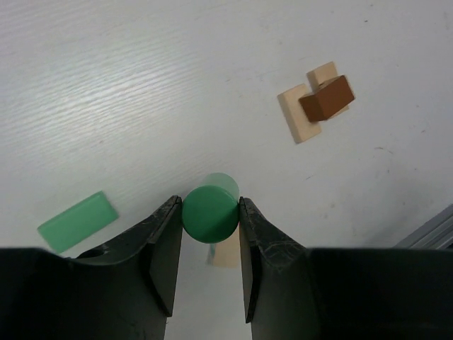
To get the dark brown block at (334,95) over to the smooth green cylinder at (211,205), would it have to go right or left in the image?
Left

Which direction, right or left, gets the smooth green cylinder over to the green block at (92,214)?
Left

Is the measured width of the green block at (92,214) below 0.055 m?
Yes

